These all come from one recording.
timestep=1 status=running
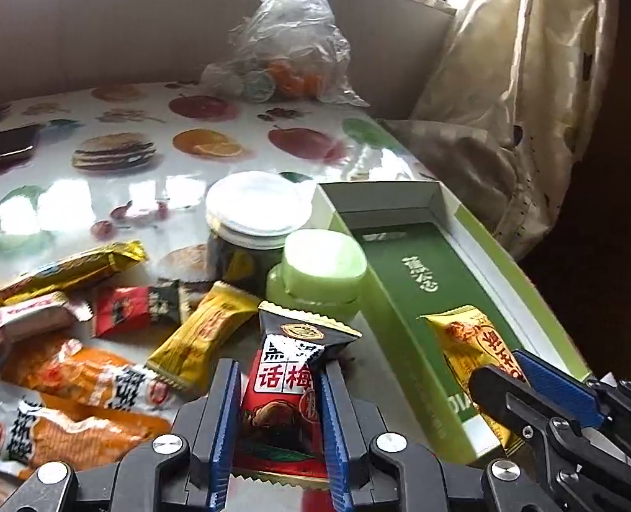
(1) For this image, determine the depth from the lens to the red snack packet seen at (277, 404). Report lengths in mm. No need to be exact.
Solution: Approximately 100 millimetres.
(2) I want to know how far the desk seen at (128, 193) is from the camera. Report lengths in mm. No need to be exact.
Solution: Approximately 314 millimetres.
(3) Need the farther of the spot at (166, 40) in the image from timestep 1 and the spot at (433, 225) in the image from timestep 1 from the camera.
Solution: The spot at (166, 40) in the image from timestep 1.
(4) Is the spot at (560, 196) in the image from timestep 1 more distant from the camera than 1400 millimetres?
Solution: Nope.
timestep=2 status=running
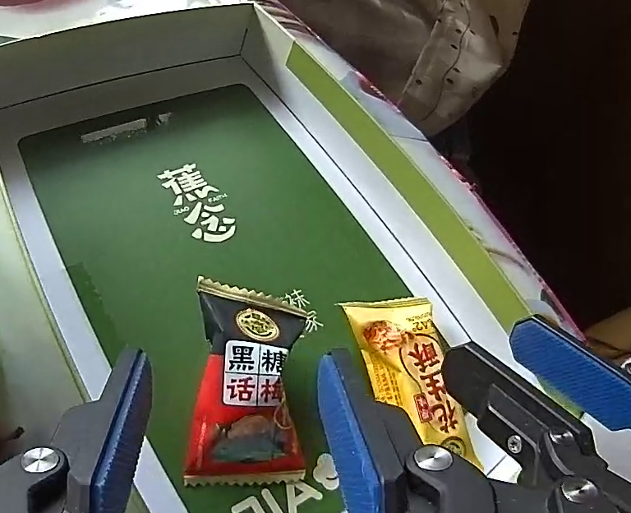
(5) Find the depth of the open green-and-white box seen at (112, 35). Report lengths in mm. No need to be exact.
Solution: Approximately 199 millimetres.
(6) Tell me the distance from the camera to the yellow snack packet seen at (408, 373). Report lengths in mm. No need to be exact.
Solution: Approximately 163 millimetres.
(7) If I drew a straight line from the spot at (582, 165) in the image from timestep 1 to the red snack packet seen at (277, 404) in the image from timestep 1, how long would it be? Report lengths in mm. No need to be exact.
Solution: Approximately 897 millimetres.
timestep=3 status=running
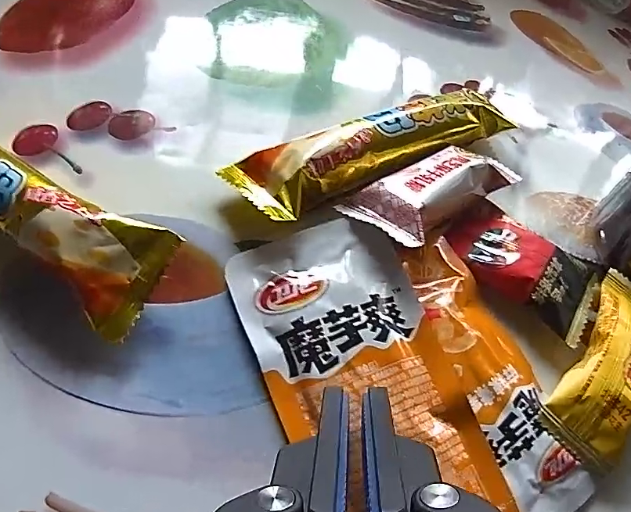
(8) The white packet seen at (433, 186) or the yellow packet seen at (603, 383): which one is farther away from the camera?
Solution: The white packet.
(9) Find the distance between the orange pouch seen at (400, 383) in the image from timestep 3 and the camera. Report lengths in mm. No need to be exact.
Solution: Approximately 136 millimetres.
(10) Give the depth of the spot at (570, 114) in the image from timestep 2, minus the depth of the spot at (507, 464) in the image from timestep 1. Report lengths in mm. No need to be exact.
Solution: 708 millimetres.
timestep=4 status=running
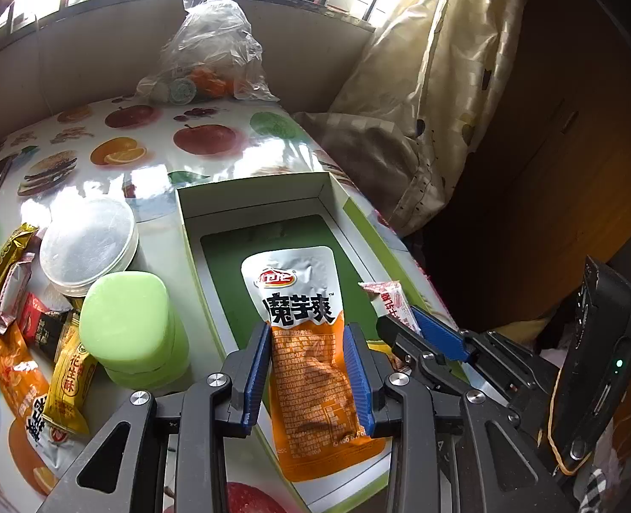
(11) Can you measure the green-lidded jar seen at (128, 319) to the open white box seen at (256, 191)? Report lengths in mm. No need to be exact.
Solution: Approximately 158 millimetres.
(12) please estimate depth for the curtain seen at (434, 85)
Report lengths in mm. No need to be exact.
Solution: Approximately 433 millimetres.
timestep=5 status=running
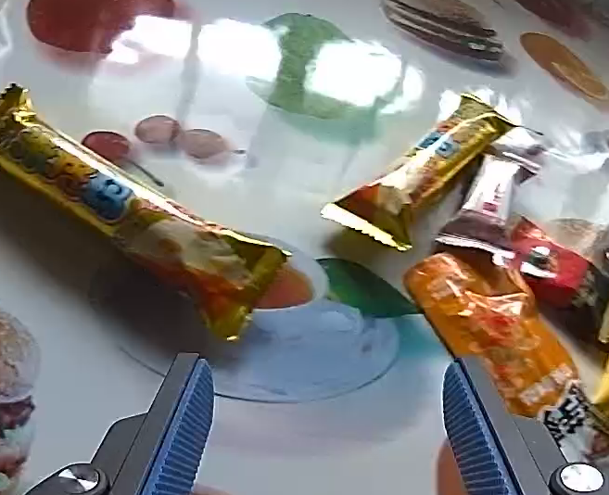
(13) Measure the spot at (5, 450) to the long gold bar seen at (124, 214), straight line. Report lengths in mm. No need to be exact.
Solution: Approximately 87 millimetres.
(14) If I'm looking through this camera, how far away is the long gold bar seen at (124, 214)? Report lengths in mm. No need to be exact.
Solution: Approximately 184 millimetres.
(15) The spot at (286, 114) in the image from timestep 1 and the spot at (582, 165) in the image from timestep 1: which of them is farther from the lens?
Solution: The spot at (582, 165) in the image from timestep 1.
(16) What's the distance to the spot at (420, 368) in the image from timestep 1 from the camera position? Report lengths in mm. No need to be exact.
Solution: Approximately 220 millimetres.
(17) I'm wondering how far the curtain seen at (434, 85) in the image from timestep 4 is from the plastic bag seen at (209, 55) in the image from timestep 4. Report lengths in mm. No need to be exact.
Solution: Approximately 446 millimetres.
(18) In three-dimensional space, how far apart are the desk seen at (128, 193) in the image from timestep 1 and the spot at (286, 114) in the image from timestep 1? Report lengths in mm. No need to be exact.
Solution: Approximately 272 millimetres.
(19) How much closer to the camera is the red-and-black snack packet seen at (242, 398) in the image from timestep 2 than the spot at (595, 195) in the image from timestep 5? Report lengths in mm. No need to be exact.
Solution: 155 millimetres.
